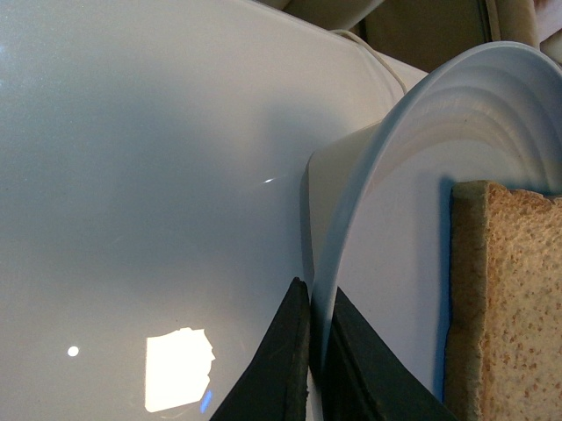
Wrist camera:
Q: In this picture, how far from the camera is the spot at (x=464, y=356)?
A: 13.3 centimeters
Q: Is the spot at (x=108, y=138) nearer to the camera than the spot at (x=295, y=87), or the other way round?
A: The spot at (x=108, y=138)
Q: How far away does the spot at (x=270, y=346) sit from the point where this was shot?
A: 7.3 centimeters
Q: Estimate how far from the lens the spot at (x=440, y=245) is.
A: 14.1 centimeters
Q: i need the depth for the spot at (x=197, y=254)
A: 37.3 centimeters
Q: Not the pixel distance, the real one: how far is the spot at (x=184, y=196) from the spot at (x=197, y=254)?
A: 6.5 centimeters
